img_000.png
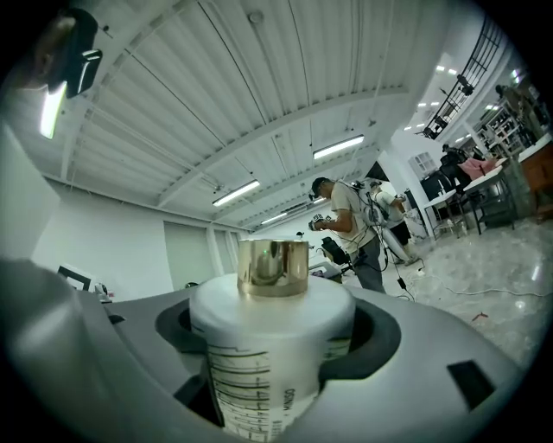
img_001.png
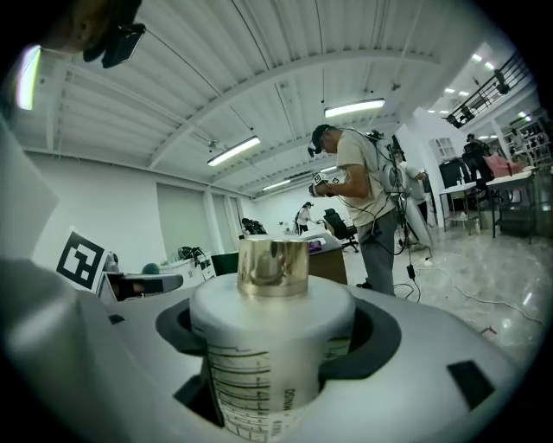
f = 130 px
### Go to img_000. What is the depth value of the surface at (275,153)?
about 2.41 metres

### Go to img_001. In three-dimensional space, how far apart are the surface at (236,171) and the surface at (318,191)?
about 3.05 metres

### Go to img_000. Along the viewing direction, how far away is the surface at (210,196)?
about 2.94 metres

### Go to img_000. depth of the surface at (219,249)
about 4.08 metres

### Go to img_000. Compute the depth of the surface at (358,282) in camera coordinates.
about 2.13 metres

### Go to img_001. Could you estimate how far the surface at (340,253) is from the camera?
about 0.85 metres

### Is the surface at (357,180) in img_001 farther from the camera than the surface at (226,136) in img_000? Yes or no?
no

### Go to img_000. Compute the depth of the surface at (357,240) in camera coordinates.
about 1.01 metres

